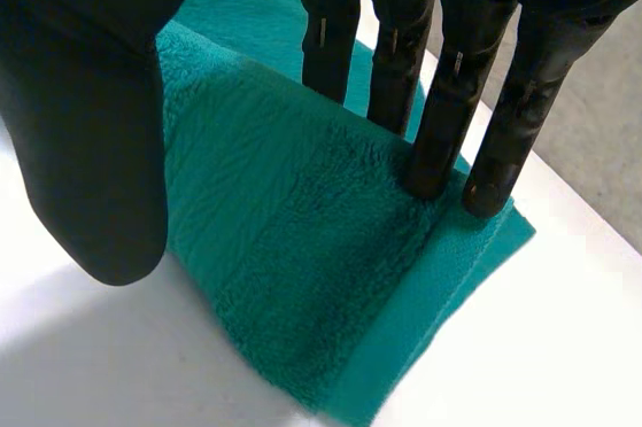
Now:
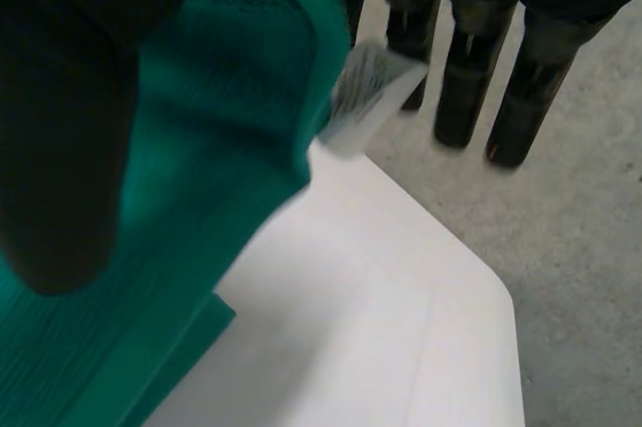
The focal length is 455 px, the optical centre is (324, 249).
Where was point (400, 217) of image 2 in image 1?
[619, 258]
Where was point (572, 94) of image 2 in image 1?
out of view
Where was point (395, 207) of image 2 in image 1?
[613, 246]
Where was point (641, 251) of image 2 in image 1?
out of view
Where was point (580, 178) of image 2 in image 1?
out of view
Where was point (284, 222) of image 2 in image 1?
[538, 256]
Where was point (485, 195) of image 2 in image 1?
out of view
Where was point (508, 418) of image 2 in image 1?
out of view
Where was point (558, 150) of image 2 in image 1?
out of view
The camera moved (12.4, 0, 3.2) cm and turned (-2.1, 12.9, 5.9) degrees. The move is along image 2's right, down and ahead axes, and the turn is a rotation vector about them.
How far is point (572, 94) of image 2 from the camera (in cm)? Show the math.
In image 1: out of view, so can't triangulate
Depth ≈ 52.7 cm
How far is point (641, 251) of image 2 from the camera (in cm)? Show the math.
In image 1: out of view, so can't triangulate
Depth ≈ 57.5 cm
